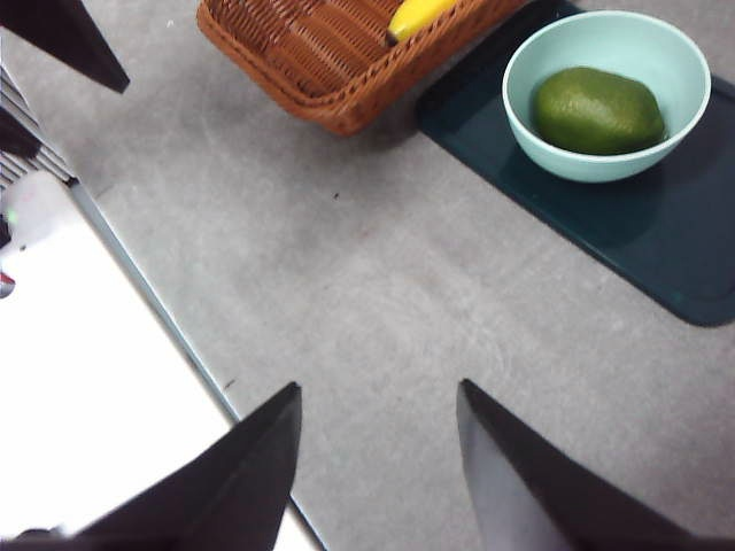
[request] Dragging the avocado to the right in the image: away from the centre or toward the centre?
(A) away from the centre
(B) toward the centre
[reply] A
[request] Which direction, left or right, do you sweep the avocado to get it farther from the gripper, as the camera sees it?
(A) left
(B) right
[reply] B
